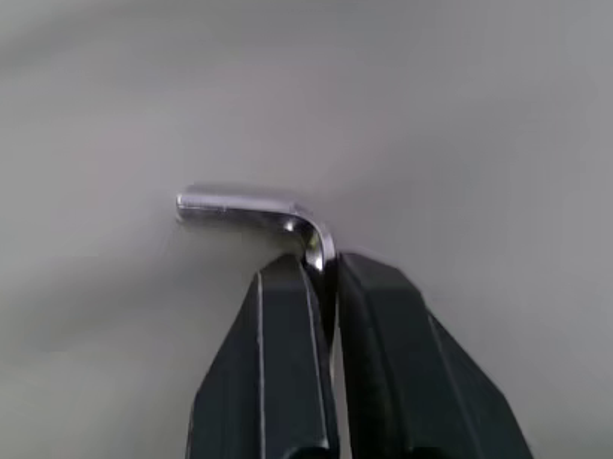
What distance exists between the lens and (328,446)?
0.202 ft

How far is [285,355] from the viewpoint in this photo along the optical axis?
0.069 meters

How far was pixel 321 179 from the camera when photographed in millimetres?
106

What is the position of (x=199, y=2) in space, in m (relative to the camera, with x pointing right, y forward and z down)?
(-0.020, 0.109, -0.042)

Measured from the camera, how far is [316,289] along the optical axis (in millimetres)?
93

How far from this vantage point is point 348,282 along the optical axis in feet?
0.274

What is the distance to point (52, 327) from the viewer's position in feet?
0.326

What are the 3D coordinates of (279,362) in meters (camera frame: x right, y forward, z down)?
(-0.003, 0.068, 0.015)

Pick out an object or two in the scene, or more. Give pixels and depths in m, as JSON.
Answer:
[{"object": "loose key", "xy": [251, 212], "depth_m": 0.103}]

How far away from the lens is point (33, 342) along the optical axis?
0.099m

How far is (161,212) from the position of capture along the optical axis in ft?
0.337

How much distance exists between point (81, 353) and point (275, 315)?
0.044 m
